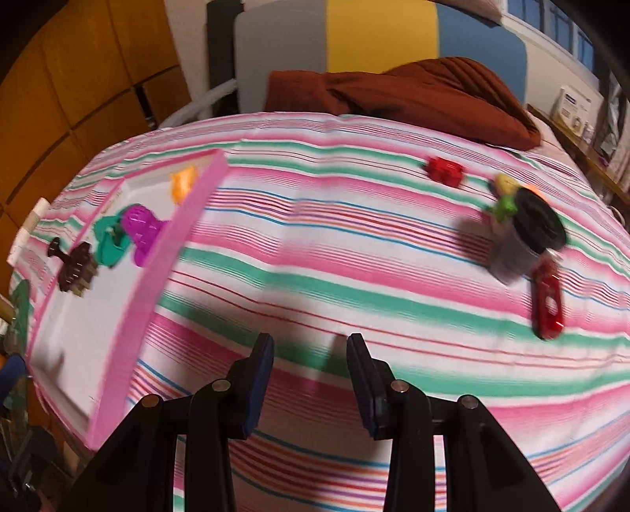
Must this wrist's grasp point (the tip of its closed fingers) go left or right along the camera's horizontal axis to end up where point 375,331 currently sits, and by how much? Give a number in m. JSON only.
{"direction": "right", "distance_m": 0.038}

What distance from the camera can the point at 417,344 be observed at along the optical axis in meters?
0.131

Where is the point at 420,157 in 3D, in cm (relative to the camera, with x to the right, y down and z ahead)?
(13.0, -13.8, 23.8)

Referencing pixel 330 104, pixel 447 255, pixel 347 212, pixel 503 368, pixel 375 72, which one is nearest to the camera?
pixel 503 368

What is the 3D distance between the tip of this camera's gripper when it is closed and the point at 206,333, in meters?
0.072

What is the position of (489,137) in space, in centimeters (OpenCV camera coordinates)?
(27.5, -21.0, 24.8)

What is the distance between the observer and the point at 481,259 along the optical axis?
161mm

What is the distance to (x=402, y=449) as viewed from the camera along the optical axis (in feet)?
0.154

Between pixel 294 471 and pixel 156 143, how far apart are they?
568 mm

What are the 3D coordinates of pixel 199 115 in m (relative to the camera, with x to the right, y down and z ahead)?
(-0.357, -0.517, 0.599)

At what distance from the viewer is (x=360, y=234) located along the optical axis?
18.0 centimetres

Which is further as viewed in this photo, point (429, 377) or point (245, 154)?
point (245, 154)

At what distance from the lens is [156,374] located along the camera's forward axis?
0.427ft

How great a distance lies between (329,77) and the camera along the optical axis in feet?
1.074

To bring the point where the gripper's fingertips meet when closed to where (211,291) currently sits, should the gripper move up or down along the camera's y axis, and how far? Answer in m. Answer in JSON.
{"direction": "up", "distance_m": 0.024}

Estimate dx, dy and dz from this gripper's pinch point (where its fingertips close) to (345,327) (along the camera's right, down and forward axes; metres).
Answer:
(0.020, -0.005, 0.012)

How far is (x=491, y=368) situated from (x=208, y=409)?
0.160 meters

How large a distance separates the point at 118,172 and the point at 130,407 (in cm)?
45.9

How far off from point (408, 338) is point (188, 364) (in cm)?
14.0

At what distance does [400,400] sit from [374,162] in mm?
235

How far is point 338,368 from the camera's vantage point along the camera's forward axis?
12.8cm

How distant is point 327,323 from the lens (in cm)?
14.4

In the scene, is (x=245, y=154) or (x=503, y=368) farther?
(x=245, y=154)

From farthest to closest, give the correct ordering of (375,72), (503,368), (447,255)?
(375,72) > (447,255) > (503,368)

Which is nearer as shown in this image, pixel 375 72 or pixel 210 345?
pixel 210 345

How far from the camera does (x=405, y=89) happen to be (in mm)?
280

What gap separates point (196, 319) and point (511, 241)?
23.2cm
